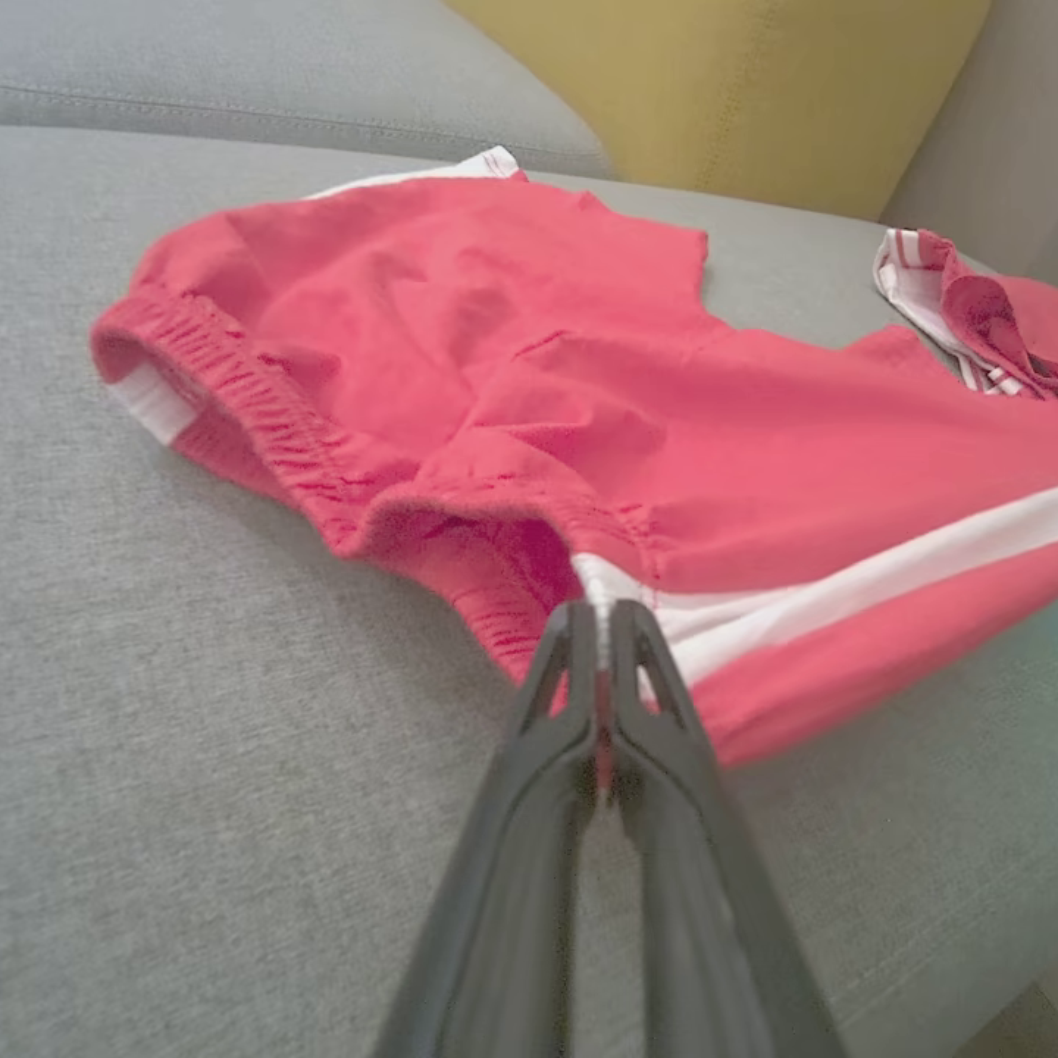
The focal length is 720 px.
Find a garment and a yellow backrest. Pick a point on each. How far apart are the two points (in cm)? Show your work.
Garment: at (432, 354), depth ≈ 22.9 cm
Yellow backrest: at (758, 100), depth ≈ 65.3 cm
Gap in the image plane ≈ 41.1 cm
Depth gap = 65.3 − 22.9 = 42.4 cm
Total distance = √(gap in the image plane² + depth gap²) = √(41.1² + 42.4²) = 59.1 cm
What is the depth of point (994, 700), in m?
0.250
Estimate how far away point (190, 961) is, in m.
0.130
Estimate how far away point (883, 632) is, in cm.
15.2
